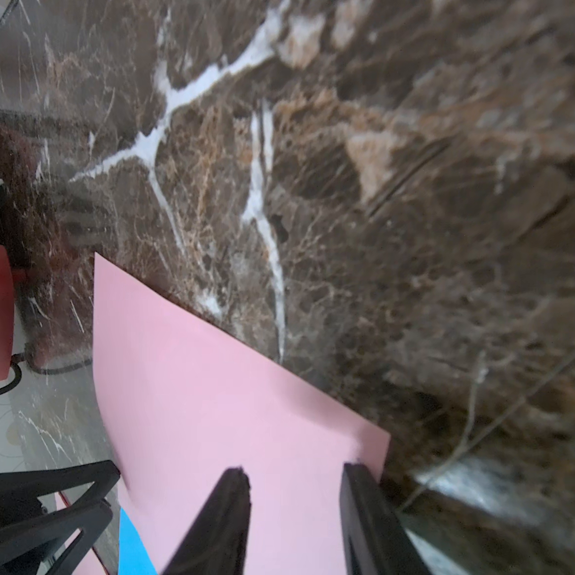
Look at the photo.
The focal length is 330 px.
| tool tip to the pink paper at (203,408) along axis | 4.6 cm |
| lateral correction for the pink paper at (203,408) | left |
